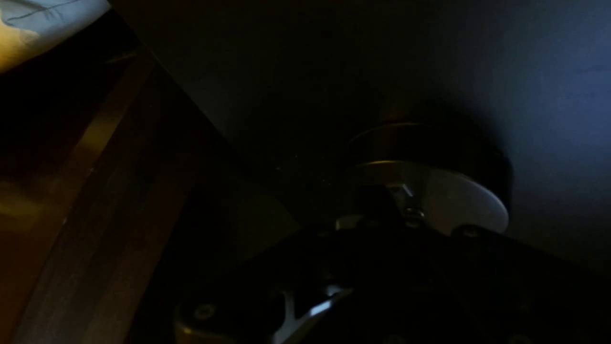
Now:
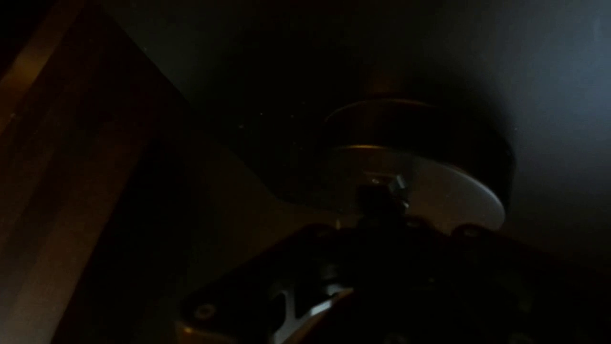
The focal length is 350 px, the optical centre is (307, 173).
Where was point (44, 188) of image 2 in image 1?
[112, 230]
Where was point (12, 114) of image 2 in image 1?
[92, 169]
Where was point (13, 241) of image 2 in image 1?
[87, 275]
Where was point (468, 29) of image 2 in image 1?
[454, 87]
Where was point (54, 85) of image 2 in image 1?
[123, 143]
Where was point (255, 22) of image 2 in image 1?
[296, 89]
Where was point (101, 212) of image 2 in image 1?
[155, 250]
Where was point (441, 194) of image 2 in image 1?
[449, 212]
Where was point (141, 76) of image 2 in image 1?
[187, 132]
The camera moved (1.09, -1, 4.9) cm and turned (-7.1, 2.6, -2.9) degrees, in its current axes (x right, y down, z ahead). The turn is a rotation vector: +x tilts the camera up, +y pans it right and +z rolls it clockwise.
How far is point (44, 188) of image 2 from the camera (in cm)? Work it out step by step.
In image 1: (112, 230)
Lens distortion: small
Without the rotation = (112, 230) rotated by (7.1, -2.6, 2.9) degrees = (91, 177)
Parallax in x = 91 - 44 = 47 px
Pixels from centre = 91 - 307 = -216 px
Depth = (focal length * move right - pixels from centre * move ahead) / parallax = (350 * 1.09 - (-216) * 4.9) / 47 = (381.5 - (-1058.4)) / 47 = 1439.9 / 47 = 30.6 cm
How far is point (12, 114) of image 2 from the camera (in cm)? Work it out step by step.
In image 1: (92, 169)
Lens distortion: small
Without the rotation = (92, 169) rotated by (7.1, -2.6, 2.9) degrees = (68, 113)
Parallax in x = 68 - 12 = 56 px
Pixels from centre = 68 - 307 = -239 px
Depth = (focal length * move right - pixels from centre * move ahead) / parallax = (350 * 1.09 - (-239) * 4.9) / 56 = (381.5 - (-1171.1)) / 56 = 1552.6 / 56 = 27.7 cm
